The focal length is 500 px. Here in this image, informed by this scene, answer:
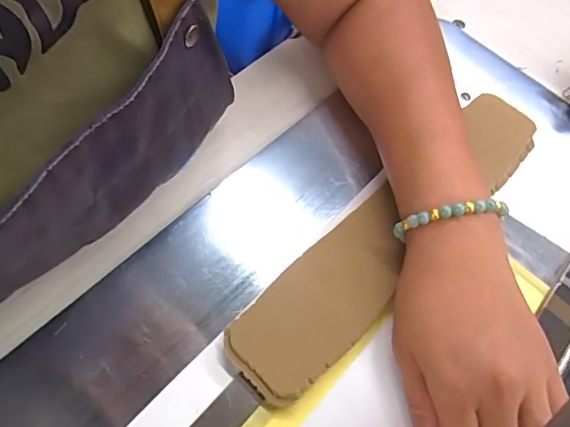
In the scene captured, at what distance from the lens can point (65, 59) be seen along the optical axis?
232mm

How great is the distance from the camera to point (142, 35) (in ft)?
0.825

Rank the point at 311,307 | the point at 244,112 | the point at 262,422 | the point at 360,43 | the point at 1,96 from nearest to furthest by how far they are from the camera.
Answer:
1. the point at 1,96
2. the point at 262,422
3. the point at 311,307
4. the point at 360,43
5. the point at 244,112

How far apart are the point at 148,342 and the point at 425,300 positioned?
0.162 metres

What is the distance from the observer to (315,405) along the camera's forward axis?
0.284 meters

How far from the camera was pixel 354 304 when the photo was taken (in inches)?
12.21

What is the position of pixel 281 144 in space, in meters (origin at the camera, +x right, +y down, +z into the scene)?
(-0.002, -0.052, 0.377)

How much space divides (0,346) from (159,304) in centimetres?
9.3

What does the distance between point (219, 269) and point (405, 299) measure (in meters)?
0.118

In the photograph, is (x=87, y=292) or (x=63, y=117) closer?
(x=63, y=117)

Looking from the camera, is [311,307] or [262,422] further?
[311,307]

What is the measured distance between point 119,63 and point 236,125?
146 millimetres

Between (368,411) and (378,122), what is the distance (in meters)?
0.185

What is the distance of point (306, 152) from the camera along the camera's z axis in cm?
37.4

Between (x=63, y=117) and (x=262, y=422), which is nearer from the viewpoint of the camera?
(x=63, y=117)

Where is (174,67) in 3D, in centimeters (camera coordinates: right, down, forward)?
(-5.7, -7.5, 25.7)

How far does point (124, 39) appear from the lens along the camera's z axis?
24.4cm

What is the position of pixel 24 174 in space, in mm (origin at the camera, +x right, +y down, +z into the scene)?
(-121, -18, 232)

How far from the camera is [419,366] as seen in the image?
0.274 meters

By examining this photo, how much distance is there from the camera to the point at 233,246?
333 mm

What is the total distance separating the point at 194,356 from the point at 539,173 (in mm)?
345

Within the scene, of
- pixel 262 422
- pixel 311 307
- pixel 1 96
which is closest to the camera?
pixel 1 96

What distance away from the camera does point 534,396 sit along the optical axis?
253 millimetres
